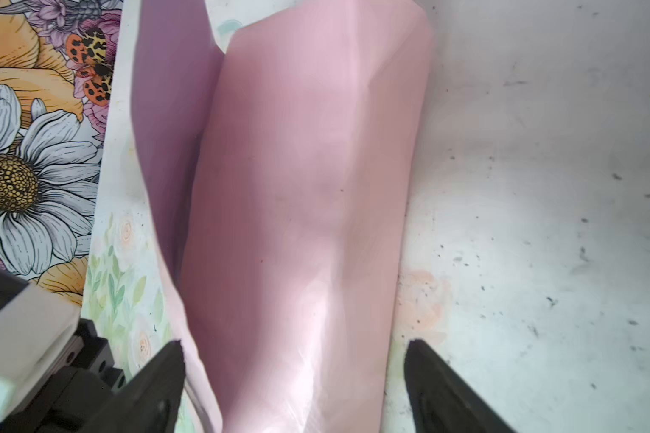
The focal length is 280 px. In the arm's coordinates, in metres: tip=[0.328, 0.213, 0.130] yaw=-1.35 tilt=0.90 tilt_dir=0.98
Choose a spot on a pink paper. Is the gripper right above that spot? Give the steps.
Pink paper: at (303, 172)
Spot straight below the gripper: (413, 296)
Error right in the picture: about -0.025 m
Error up in the picture: about 0.067 m
Picture right, in the arm's axes = (cos(yaw), sin(yaw)) = (cos(-1.35), sin(-1.35)) = (0.219, -0.976)
Picture up, in the arm's axes = (-sin(yaw), cos(yaw)) = (0.976, 0.219)
Move = error right * picture right + error up * picture up = -0.025 * (0.219, -0.976) + 0.067 * (0.976, 0.219) = (0.060, 0.039) m
Target = tip + move = (0.328, 0.213) + (0.060, 0.039) = (0.388, 0.252) m
Length of the move = sqrt(0.060^2 + 0.039^2) = 0.072 m
Lined up (within 0.02 m)? 0.072 >= 0.02, so no
